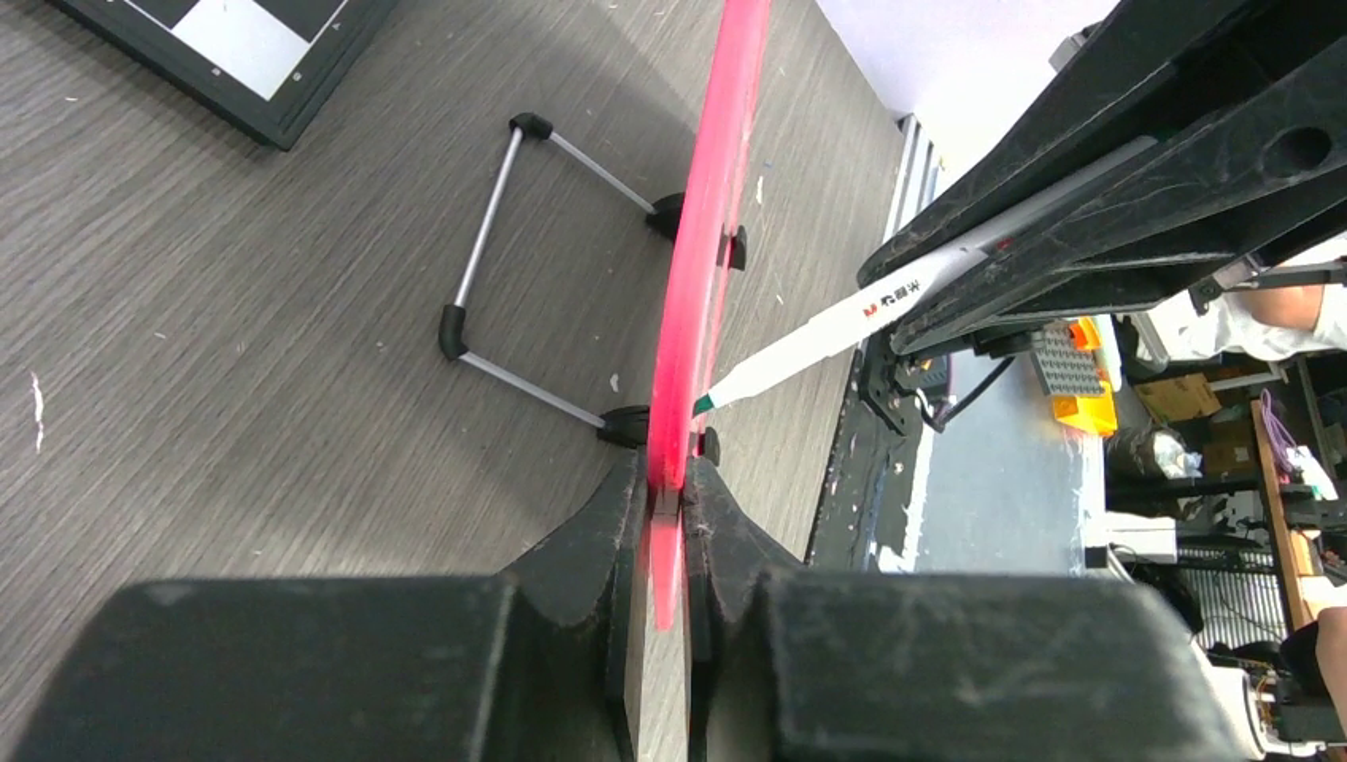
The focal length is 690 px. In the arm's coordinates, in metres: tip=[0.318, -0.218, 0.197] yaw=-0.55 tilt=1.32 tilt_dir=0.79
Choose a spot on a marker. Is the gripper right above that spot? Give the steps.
Marker: pixel (885, 300)
Spot straight below the gripper: (366, 545)
Gap right in the image ≈ 0.033 m
Gap up in the image ≈ 0.037 m
Image right, in the arm's axes = (cos(yaw), sin(yaw)) = (cos(-0.55), sin(-0.55)) = (0.853, -0.523)
Image up, in the arm's axes = (-sin(yaw), cos(yaw)) = (0.523, 0.853)
Move = gap right * image right + gap up * image up = 0.033 * (0.853, -0.523) + 0.037 * (0.523, 0.853) = (0.048, 0.014) m
Goal = tip + move = (0.318, -0.218) + (0.048, 0.014) = (0.366, -0.204) m
Length of the move = sqrt(0.048^2 + 0.014^2) = 0.050 m
Lined up (within 0.02 m)? 0.050 >= 0.02, so no
